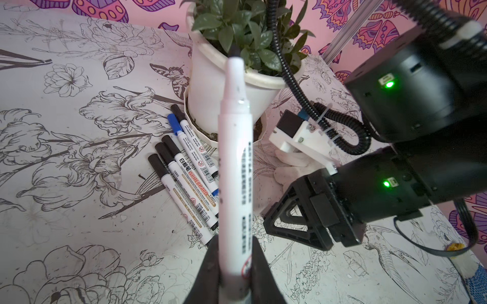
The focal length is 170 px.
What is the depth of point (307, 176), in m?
0.175
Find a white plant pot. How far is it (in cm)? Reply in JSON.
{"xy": [208, 87], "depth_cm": 22.4}
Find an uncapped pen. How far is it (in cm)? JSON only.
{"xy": [234, 163], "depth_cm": 6.1}
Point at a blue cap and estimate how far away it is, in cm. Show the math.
Pixel: (172, 124)
Edge pixels: (169, 114), (178, 131)
Size in pixels = sqrt((178 - 169)^2 + (131 - 114)^2) = 19 px
Real size ≈ 3.2 cm
Distance from the camera = focal length * real size / size in pixels = 170 * 3.2 / 19 = 28.6 cm
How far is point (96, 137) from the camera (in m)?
0.233
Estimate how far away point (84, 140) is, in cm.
22.6
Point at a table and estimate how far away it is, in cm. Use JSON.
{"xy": [79, 210], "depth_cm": 19.0}
